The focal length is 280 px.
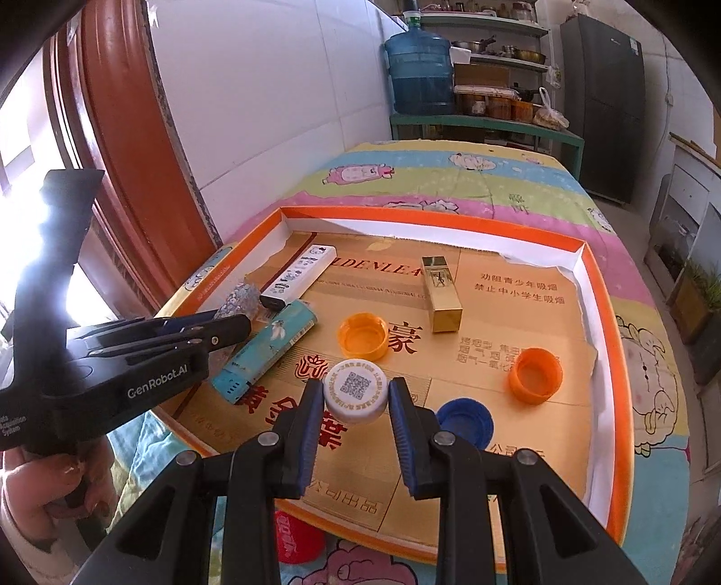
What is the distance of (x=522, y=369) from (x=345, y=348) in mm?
105

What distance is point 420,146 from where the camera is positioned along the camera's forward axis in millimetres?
510

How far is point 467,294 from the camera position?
0.19 m

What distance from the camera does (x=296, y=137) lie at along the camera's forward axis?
0.42 meters

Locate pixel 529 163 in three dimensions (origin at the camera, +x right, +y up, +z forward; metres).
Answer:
(0.336, 0.297, 0.405)

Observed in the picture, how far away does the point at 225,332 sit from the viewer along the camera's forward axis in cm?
15.7

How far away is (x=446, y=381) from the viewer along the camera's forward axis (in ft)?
0.48

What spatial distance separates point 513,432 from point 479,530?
0.317 ft

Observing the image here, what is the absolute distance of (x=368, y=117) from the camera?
0.71m

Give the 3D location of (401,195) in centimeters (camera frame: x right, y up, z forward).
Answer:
(5.5, 15.1, 32.6)

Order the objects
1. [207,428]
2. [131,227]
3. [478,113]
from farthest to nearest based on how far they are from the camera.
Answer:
1. [478,113]
2. [131,227]
3. [207,428]

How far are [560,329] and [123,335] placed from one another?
28.8cm

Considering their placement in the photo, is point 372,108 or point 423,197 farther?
point 372,108

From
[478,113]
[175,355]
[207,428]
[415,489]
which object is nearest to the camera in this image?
[415,489]

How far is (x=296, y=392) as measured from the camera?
0.517 feet

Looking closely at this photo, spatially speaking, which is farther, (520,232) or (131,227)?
(131,227)

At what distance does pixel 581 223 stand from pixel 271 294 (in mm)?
356

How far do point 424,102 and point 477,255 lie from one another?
104.0 cm

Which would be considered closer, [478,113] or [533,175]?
[533,175]

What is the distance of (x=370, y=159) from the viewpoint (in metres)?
0.47

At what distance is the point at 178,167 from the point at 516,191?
43.3 centimetres

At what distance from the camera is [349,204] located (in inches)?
12.78

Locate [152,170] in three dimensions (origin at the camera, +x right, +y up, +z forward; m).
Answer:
(-0.220, 0.154, 0.204)
